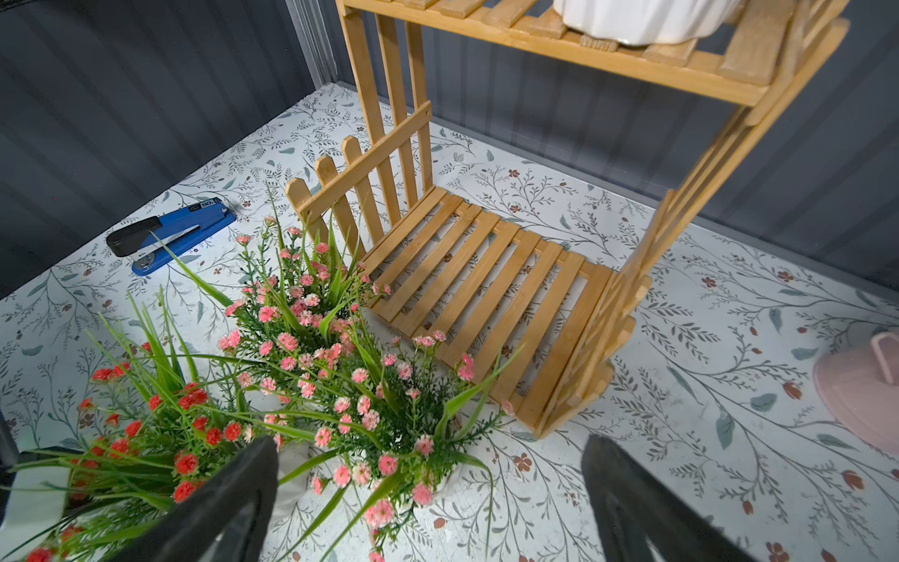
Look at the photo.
- lateral offset of the slatted wooden rack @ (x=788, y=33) from the gripper fingers, in centimetres?
= right: 17.4
- I need the approach-axis distance from the fingertips to the slatted wooden rack. (in centimetres) Leave out the unit.
= 13.1
- Before grasping, in my camera's picture, do I need to go up or down to point straight at the slatted wooden rack?
= up
